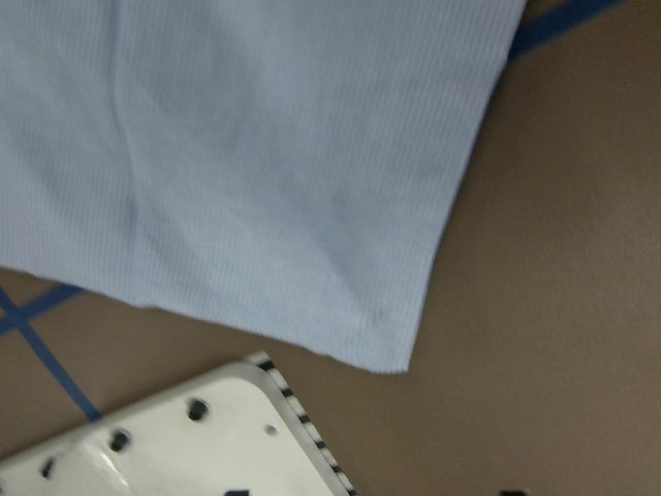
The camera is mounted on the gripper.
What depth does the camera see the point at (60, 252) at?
25.5 centimetres
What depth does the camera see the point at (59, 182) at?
24.1 centimetres
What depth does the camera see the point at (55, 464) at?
30.8 centimetres
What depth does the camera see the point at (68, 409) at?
29.7 centimetres
